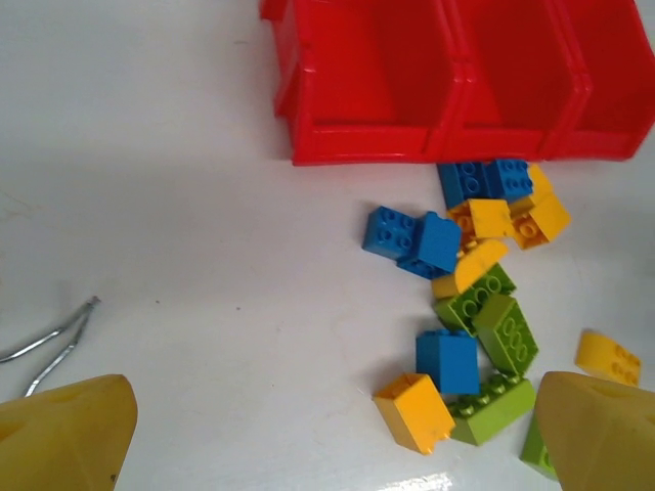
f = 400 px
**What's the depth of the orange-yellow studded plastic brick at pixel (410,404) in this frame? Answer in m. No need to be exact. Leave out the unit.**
0.26

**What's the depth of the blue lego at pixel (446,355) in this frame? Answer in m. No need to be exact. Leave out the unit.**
0.28

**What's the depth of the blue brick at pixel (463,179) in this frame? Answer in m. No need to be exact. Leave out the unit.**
0.33

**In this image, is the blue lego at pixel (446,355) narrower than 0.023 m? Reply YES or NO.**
NO

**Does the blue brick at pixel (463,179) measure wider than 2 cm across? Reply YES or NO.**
YES

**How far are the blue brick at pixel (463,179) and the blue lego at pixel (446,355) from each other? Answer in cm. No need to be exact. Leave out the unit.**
15

